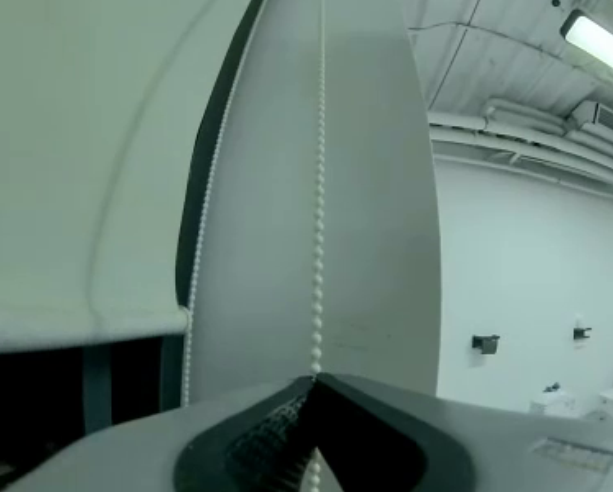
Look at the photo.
Depth estimate for the surface at (438, 356), please.
roughly 18.6 centimeters
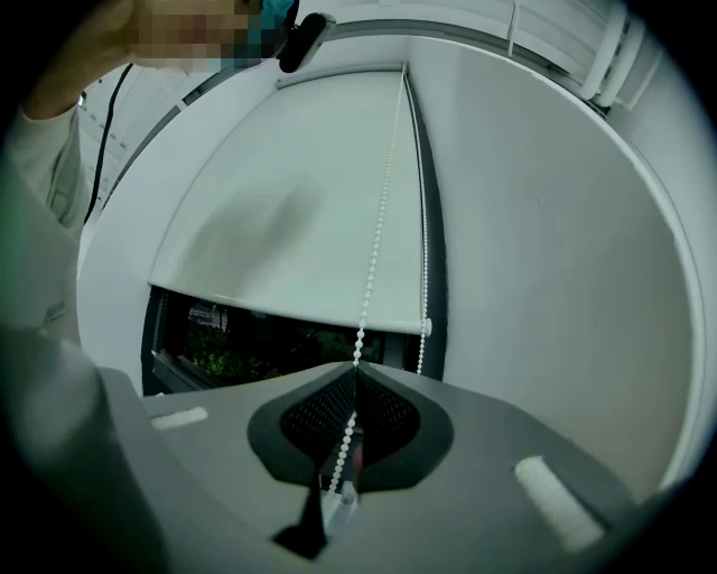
Depth estimate for the surface at (450, 253), please.
roughly 22.7 centimeters
